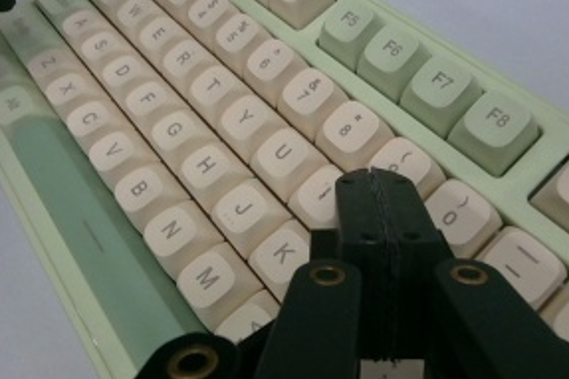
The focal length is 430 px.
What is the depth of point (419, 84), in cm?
12.3
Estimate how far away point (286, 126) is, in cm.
13.2
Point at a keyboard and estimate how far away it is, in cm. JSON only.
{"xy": [197, 78], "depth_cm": 14.6}
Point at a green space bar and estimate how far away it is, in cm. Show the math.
Location: (147, 310)
Endpoints: (70, 250), (126, 216)
Span in pixels = √((126 - 70)² + (250 - 216)²) = 66 px
True span ≈ 1.8 cm
Distance from the camera = focal length · true span / span in pixels = 430 · 1.8 / 66 = 11.7 cm
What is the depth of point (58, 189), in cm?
13.7
